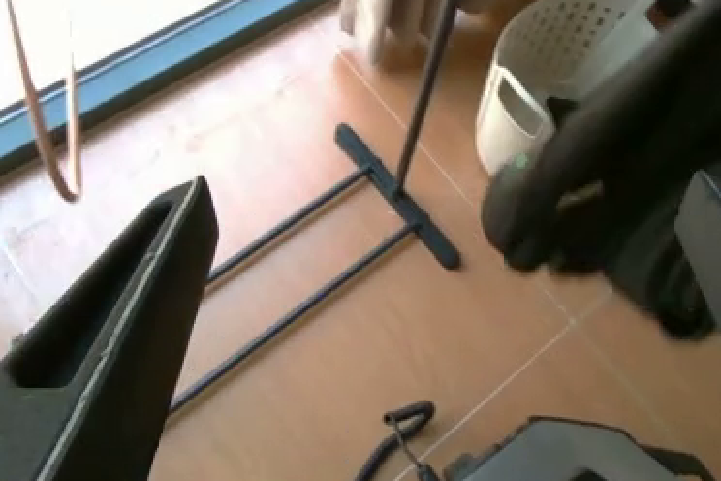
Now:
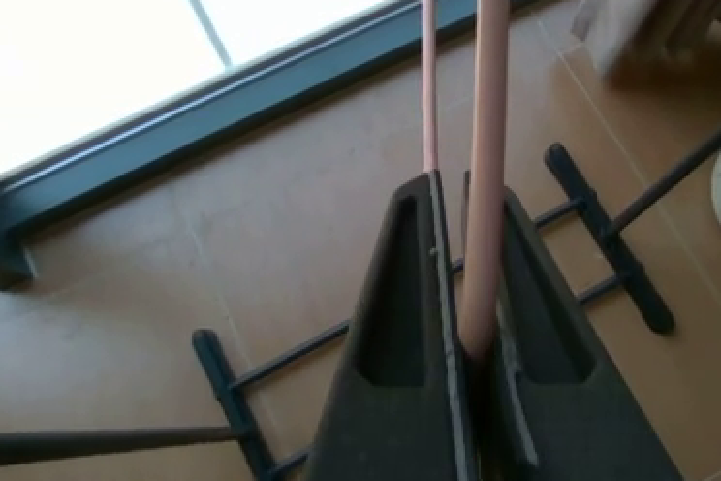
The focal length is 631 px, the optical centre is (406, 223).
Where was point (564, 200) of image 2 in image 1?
[354, 169]
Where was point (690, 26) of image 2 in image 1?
[433, 12]
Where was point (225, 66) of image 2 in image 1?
[25, 87]
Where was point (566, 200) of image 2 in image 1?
[356, 169]
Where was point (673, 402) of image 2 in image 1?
[469, 321]
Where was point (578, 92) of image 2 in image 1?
[357, 80]
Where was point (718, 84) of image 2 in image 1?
[471, 62]
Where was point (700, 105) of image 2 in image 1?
[459, 80]
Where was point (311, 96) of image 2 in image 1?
[111, 107]
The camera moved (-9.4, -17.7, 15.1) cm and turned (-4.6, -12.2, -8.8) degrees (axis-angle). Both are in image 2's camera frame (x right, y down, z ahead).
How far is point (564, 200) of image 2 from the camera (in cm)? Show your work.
Match in image 1: (354, 169)
Lens distortion: small
Corrected for the turn = (354, 169) rotated by (4.6, 12.2, 8.8) degrees = (502, 120)
Parallax in y = 120 − 200 = -80 px
Pixels from centre = 120 − 223 = -103 px
Depth = (focal length × move down − pixels from centre × move ahead) ÷ parallax = (631 × (-17.7) − (-103) × 15.1) ÷ (-80) = (-11168.7 − (-1555.3)) ÷ (-80) = -9613.4 ÷ (-80) = 120.2 cm
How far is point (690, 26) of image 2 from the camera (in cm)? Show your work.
Match in image 1: (433, 12)
Lens distortion: small
Corrected for the turn = (433, 12) rotated by (4.6, 12.2, 8.8) degrees = (613, -38)
Parallax in x = 613 − 690 = -77 px
Pixels from centre = 613 − 406 = 207 px
Depth = (focal length × move right − pixels from centre × move ahead) ÷ parallax = (631 × (-9.4) − 207 × 15.1) ÷ (-77) = (-5931.4 − 3125.7) ÷ (-77) = -9057.1 ÷ (-77) = 117.6 cm
